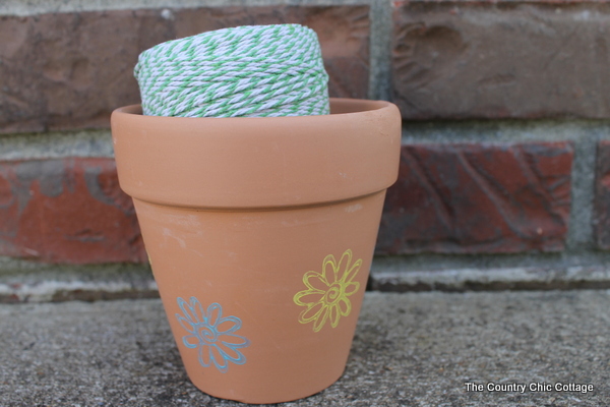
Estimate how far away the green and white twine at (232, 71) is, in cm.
36.9
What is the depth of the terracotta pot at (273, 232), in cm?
36.6
